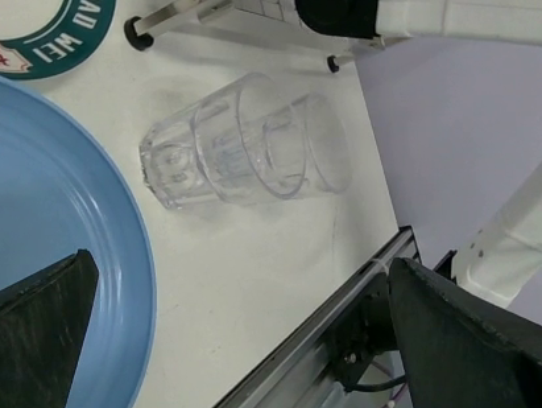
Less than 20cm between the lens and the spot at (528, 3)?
no
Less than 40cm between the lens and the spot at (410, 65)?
no
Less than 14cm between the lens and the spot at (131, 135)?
no
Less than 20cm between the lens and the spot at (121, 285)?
no
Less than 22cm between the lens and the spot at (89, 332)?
no
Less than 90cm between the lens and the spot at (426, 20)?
yes
